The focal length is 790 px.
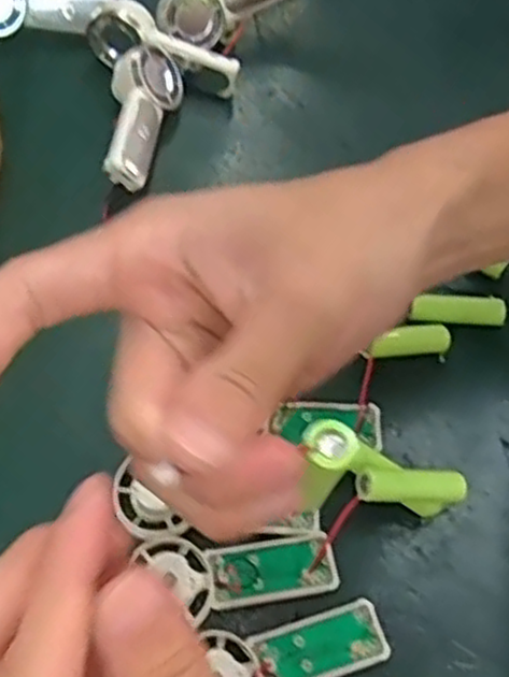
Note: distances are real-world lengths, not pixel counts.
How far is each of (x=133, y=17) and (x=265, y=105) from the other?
9.4 cm

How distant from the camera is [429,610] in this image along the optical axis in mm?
360

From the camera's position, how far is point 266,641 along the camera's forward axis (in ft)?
1.13

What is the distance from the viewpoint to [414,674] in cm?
34.8

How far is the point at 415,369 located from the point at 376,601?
4.51 inches

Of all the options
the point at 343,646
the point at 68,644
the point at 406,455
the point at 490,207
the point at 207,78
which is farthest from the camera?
the point at 207,78

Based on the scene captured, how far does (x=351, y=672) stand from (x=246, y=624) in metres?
0.05

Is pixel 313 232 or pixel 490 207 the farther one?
pixel 490 207

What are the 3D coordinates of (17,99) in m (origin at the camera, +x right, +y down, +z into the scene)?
(-0.219, -0.222, 0.709)

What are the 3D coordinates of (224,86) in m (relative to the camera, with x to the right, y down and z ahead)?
(-0.018, -0.153, 0.469)

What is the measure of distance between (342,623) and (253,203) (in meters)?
0.21

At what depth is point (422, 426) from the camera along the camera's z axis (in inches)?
15.59

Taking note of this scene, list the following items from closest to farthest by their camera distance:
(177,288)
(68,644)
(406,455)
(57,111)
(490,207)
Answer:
(68,644) → (177,288) → (490,207) → (406,455) → (57,111)

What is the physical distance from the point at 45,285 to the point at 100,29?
0.31 meters

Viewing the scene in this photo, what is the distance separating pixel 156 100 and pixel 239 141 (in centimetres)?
5.7

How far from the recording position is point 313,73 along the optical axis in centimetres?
49.0

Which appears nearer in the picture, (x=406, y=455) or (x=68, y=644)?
(x=68, y=644)

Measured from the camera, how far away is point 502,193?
0.26 meters

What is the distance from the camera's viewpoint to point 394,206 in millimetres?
233

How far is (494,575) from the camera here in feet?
1.22

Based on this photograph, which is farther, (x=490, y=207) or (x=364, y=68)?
(x=364, y=68)

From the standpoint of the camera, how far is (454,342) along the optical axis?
414 millimetres

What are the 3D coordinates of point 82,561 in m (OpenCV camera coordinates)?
(-0.038, 0.049, 0.176)
